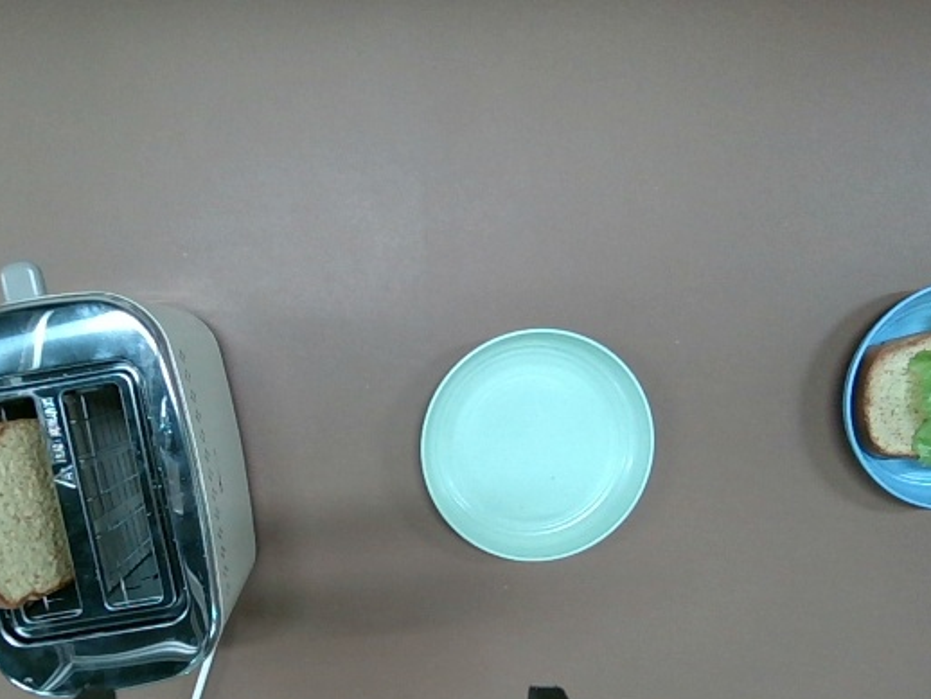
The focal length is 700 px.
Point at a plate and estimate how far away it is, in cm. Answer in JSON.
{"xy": [536, 448], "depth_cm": 60.6}
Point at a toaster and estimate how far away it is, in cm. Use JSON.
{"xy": [121, 381], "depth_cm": 41.4}
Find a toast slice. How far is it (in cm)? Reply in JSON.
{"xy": [0, 504], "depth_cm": 39.9}
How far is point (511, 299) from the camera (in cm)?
59.2
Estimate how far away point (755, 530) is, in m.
0.624
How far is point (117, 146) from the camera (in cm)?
56.9
